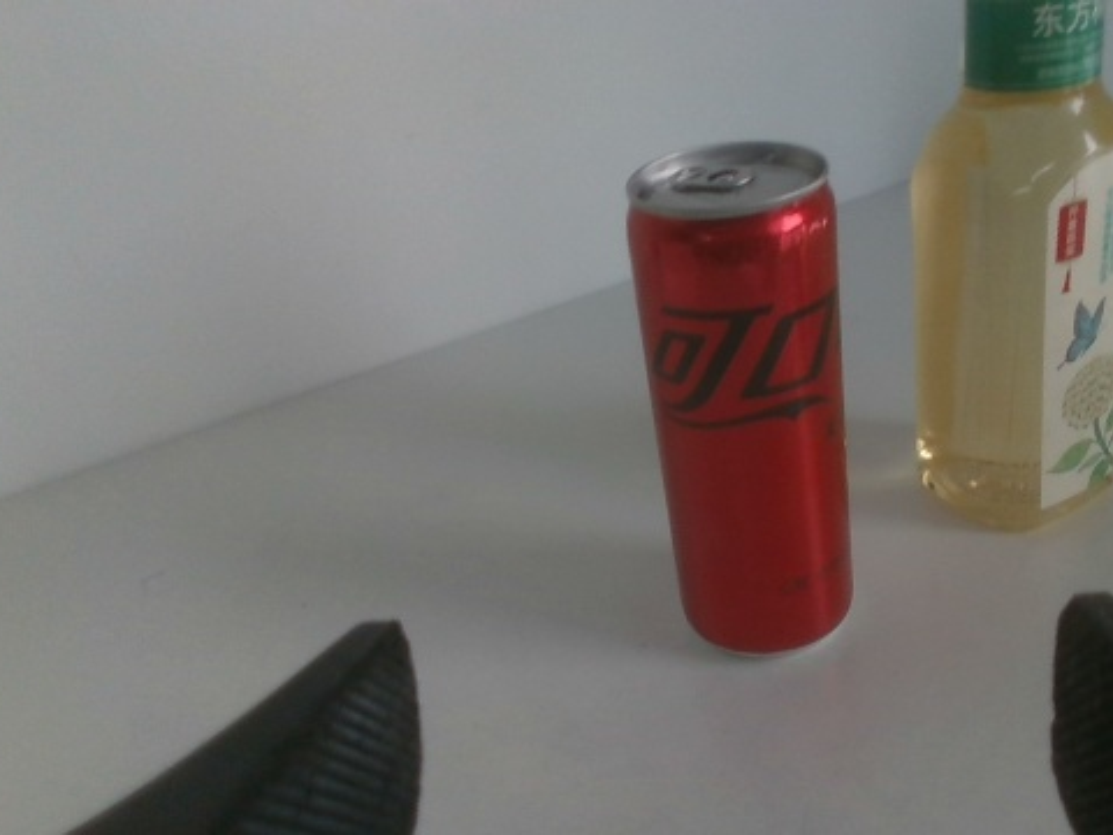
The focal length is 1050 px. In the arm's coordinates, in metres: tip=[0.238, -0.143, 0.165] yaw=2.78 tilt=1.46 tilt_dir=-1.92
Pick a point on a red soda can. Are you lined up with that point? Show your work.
Red soda can: pixel (747, 400)
Going straight down, the gripper lands: below the image
Gap right in the image ≈ 0.003 m
Gap up in the image ≈ 0.161 m
Image right, in the arm's axes = (cos(yaw), sin(yaw)) = (cos(2.78), sin(2.78)) = (-0.935, 0.354)
Image up, in the arm's axes = (-sin(yaw), cos(yaw)) = (-0.354, -0.935)
Move = gap right * image right + gap up * image up = 0.003 * (-0.935, 0.354) + 0.161 * (-0.354, -0.935) = (-0.060, -0.149) m
Goal = tip + move = (0.238, -0.143) + (-0.060, -0.149) = (0.178, -0.292) m
Distance to move = sqrt((-0.060)^2 + (-0.149)^2) = 0.161 m
Lined up (within 0.02 m)? 0.161 >= 0.02, so no
